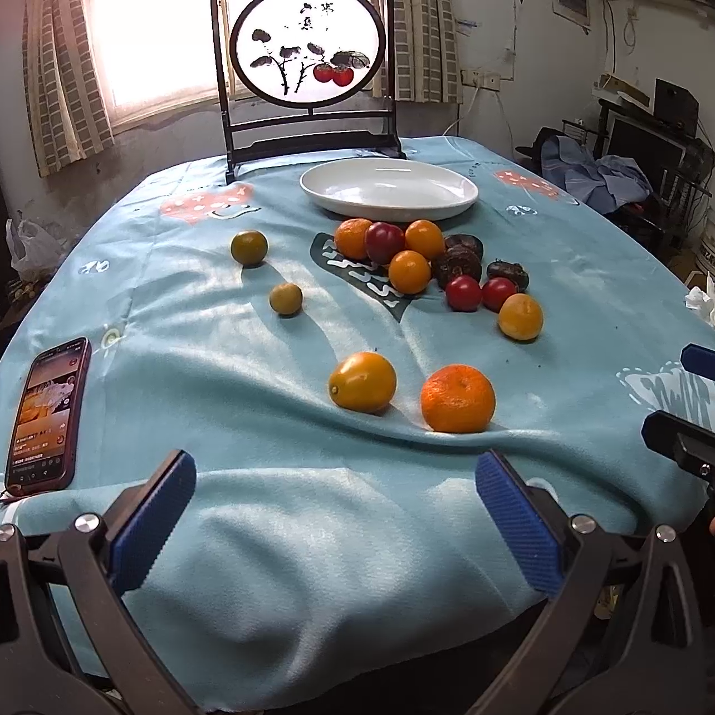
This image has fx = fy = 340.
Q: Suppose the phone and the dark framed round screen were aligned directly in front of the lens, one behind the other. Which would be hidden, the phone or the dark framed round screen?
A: the dark framed round screen
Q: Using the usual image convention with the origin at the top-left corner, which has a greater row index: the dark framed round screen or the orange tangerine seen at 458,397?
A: the orange tangerine
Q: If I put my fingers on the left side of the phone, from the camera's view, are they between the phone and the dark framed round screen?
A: no
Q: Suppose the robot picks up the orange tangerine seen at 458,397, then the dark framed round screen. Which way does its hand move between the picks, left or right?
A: left
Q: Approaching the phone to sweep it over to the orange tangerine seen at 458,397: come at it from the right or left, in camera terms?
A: left
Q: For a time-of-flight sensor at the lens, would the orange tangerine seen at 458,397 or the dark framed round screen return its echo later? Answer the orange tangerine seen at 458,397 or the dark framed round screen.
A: the dark framed round screen
